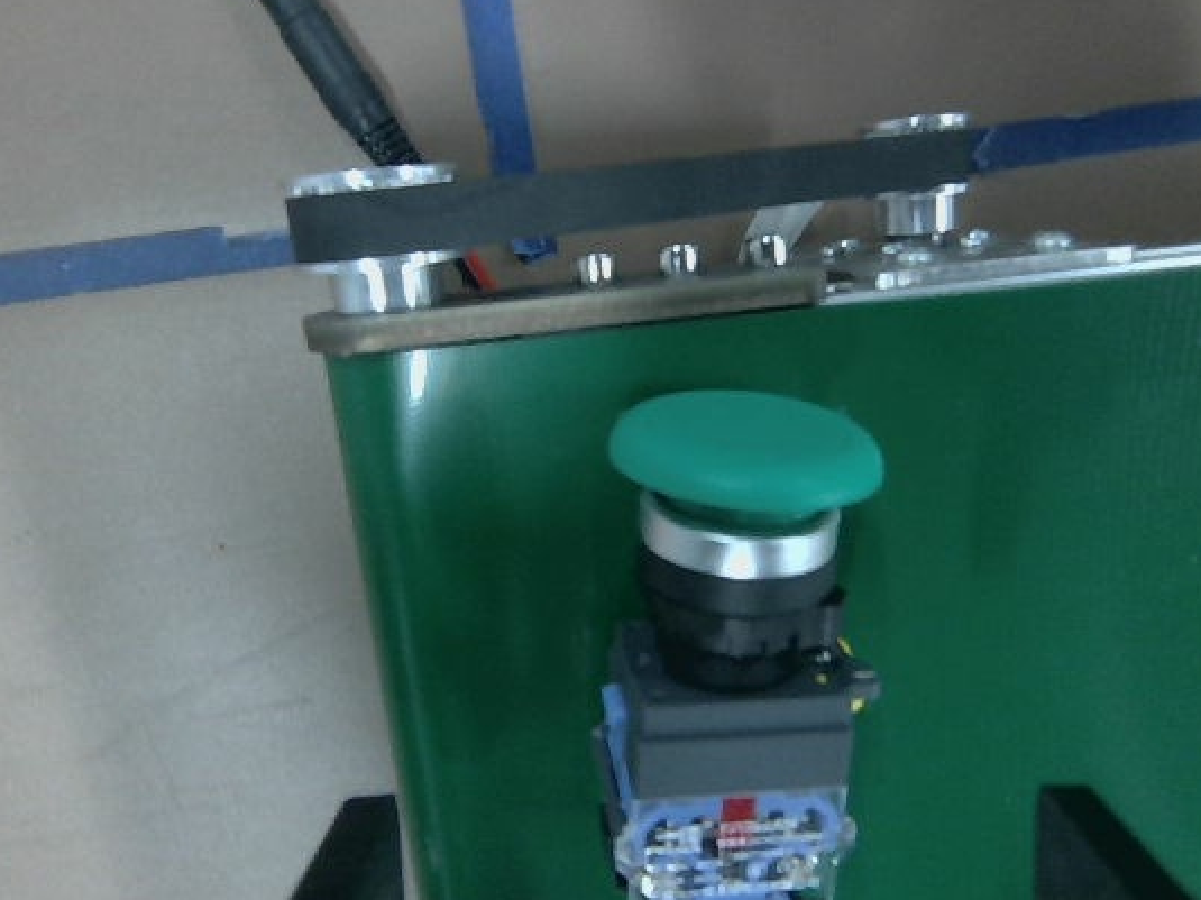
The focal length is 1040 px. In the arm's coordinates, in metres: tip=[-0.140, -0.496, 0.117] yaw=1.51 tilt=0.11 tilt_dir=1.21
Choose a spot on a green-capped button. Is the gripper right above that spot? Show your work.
Green-capped button: at (728, 450)
Spot straight below the gripper: (696, 782)
Offset right in the picture: about 0.006 m
Offset up in the picture: about 0.055 m
Picture right, in the arm's axes = (cos(yaw), sin(yaw)) = (cos(1.51), sin(1.51)) = (0.061, 0.998)
Picture up, in the arm's axes = (-sin(yaw), cos(yaw)) = (-0.998, 0.061)
Move = offset right * picture right + offset up * picture up = 0.006 * (0.061, 0.998) + 0.055 * (-0.998, 0.061) = (-0.055, 0.009) m
Goal = tip + move = (-0.140, -0.496) + (-0.055, 0.009) = (-0.195, -0.487) m
Distance to move = sqrt((-0.055)^2 + 0.009^2) = 0.056 m
Lined up (within 0.02 m)? 0.056 >= 0.02, so no
